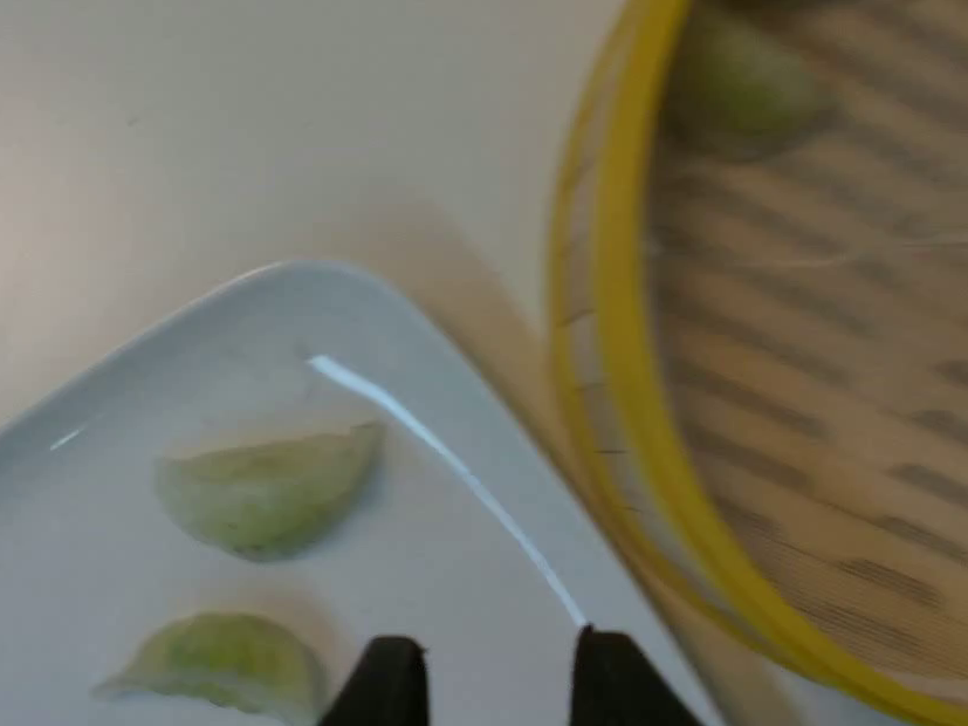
* **the pale green dumpling at (253,499) len:** 5 cm
* **the pale green dumpling at (253,499) width (real):** 3 cm
